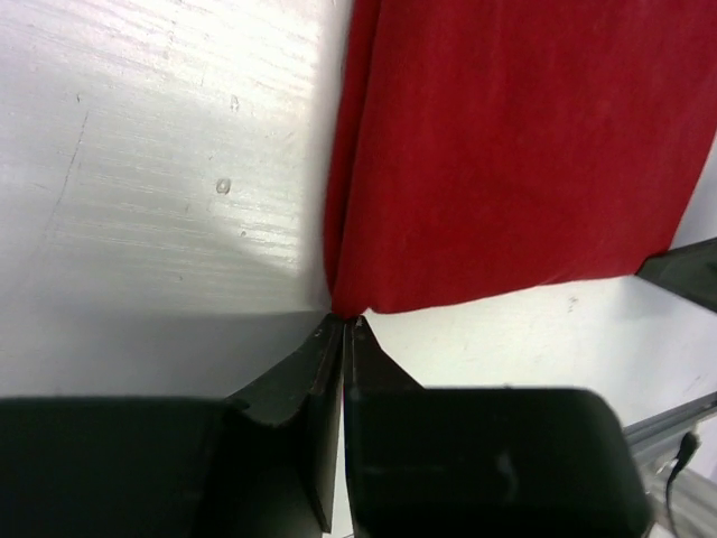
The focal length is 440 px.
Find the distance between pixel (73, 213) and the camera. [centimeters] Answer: The depth is 9 centimeters.
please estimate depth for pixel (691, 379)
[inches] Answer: It's about 18 inches away.
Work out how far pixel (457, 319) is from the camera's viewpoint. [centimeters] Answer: I'd estimate 18 centimeters.
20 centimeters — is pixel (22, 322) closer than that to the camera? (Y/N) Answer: Y.
